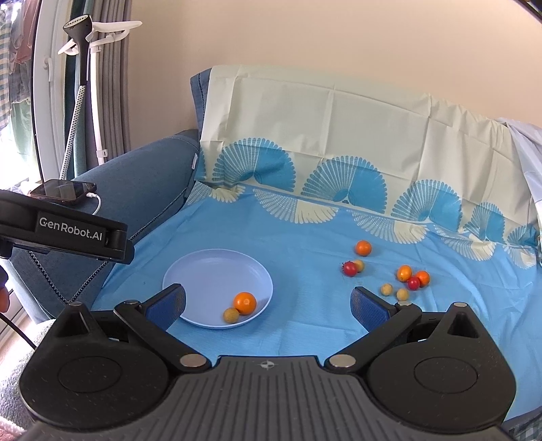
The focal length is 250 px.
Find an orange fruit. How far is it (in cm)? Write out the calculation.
Location: (243, 302)
Edges: (236, 294), (253, 311)
Size in pixels = sqrt((253 - 236)^2 + (311 - 294)^2) = 24 px
Real size ≈ 3.7 cm
Distance from the camera = focal length * real size / size in pixels = 250 * 3.7 / 24 = 38.5 cm
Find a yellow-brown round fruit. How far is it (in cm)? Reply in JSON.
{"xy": [230, 316], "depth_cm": 37.4}
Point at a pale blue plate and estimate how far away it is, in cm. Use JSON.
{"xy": [211, 276], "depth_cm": 46.6}
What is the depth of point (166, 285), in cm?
40.9
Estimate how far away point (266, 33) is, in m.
0.695
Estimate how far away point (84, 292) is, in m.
0.342
